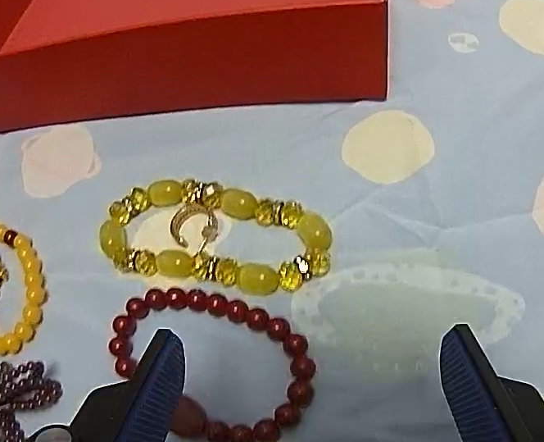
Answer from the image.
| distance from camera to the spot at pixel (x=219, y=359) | 15.9 centimetres |
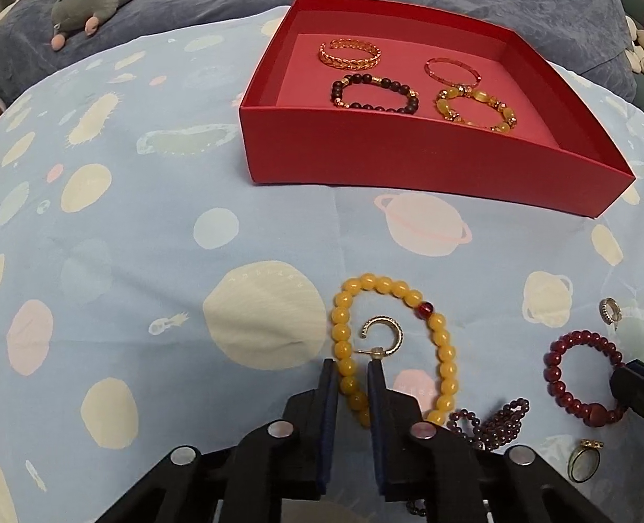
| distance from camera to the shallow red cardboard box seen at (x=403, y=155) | 14.8 centimetres |
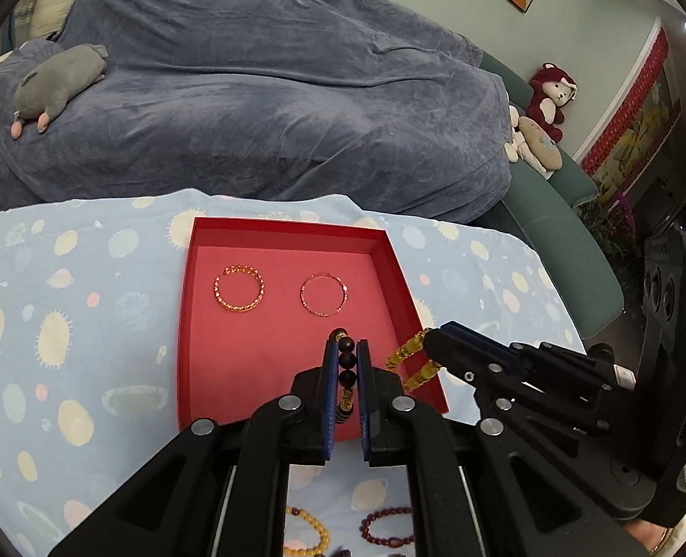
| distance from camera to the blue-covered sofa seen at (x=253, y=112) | 66.3 centimetres |
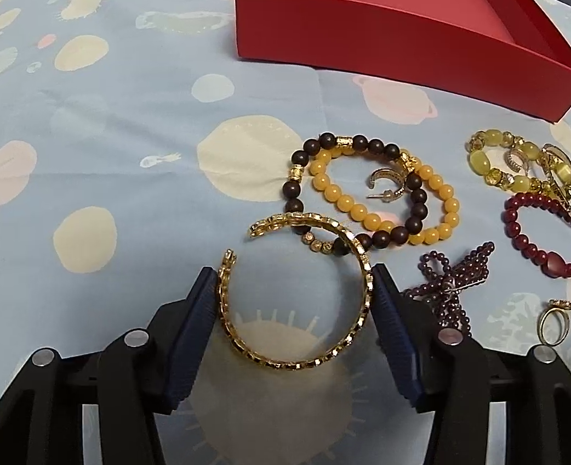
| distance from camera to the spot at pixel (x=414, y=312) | 9.0 centimetres |
